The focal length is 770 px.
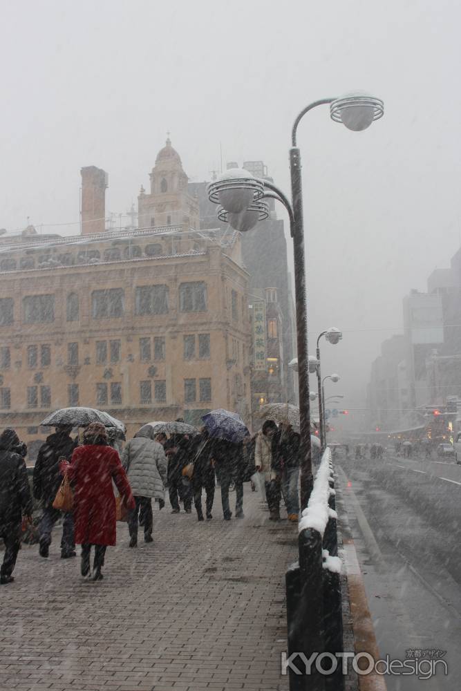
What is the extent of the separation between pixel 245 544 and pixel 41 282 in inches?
2078

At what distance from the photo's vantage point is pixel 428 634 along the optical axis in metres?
6.36

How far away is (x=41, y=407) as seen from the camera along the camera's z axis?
2320 inches

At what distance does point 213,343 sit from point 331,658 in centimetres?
5257

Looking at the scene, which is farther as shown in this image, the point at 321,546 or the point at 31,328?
the point at 31,328

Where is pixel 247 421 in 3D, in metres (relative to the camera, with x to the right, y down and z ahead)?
(1.32, 6.06, 60.91)

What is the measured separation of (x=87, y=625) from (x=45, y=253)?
60.2 m

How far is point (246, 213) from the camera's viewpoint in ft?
32.4

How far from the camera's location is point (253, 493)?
21.8 m

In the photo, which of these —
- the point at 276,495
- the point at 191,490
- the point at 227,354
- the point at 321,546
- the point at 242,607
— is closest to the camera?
the point at 321,546

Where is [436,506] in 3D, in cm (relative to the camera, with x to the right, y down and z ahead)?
(451, 352, 1680)

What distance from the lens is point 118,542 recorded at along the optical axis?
453 inches

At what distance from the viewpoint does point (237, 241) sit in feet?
233

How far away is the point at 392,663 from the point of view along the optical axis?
5621 mm

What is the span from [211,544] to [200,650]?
5382mm

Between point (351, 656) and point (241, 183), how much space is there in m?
5.45

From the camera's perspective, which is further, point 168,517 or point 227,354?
point 227,354

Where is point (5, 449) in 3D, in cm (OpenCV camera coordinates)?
(-249, 115, 849)

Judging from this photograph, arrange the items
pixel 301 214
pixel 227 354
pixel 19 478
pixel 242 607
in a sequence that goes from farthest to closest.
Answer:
pixel 227 354 → pixel 301 214 → pixel 19 478 → pixel 242 607

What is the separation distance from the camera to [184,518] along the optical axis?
14680mm

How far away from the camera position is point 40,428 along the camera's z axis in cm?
5706

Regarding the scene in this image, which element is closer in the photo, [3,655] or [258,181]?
[3,655]

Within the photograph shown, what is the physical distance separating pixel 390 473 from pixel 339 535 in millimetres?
22847
